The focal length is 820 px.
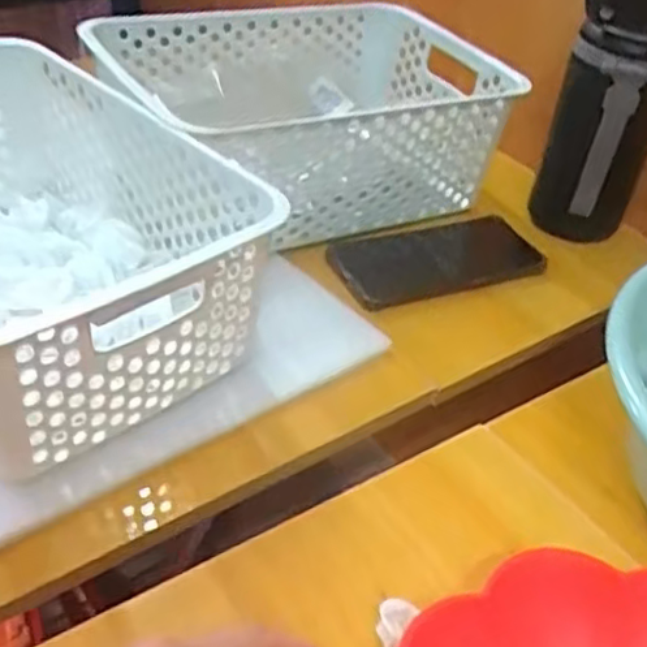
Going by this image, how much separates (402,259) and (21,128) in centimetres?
31.8

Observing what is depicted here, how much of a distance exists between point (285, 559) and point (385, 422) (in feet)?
0.442

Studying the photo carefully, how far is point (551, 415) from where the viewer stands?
0.540 meters

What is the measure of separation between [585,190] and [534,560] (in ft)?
1.279

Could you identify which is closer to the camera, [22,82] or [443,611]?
[443,611]

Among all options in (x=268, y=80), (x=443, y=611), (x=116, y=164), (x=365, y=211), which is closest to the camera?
(x=443, y=611)

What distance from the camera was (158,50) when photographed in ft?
2.349

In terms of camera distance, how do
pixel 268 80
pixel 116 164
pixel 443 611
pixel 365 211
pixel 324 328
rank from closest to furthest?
pixel 443 611 → pixel 324 328 → pixel 116 164 → pixel 365 211 → pixel 268 80

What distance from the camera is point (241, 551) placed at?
422 mm

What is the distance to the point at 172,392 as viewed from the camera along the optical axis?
1.564ft

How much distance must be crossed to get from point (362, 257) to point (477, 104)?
0.150m

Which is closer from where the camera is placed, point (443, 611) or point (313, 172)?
point (443, 611)

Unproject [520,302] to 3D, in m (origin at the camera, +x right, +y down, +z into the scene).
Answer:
(0.150, -0.016, 0.628)

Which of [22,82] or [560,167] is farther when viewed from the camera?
[560,167]

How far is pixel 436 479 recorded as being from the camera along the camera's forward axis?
48.5cm

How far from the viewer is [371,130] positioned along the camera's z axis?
2.046ft

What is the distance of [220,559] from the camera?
0.417 m

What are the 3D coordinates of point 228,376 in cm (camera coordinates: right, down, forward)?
(-6.0, 3.4, 51.5)

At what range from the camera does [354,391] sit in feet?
1.764

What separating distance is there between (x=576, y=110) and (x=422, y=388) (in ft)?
0.947

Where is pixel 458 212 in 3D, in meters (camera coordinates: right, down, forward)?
(0.119, -0.097, 0.730)

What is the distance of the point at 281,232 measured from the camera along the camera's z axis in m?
0.631

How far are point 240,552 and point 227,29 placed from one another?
0.505 m
